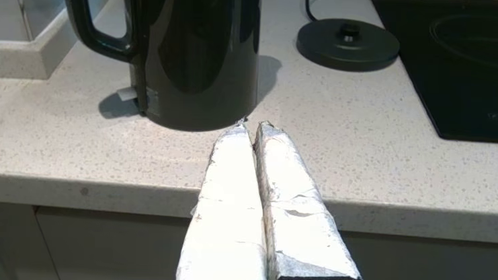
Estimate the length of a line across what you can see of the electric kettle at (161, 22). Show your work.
Actual size ≈ 16.7 cm
Opposite edges: (70, 22), (260, 22)
Size in pixels = 260 − 70 = 190 px
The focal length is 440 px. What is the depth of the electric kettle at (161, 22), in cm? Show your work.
Distance from the camera = focal length × actual size ÷ size in pixels = 440 × 16.7 ÷ 190 = 38.7 cm
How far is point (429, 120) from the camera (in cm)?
47.2
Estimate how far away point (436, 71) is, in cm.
54.9
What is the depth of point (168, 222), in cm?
42.6
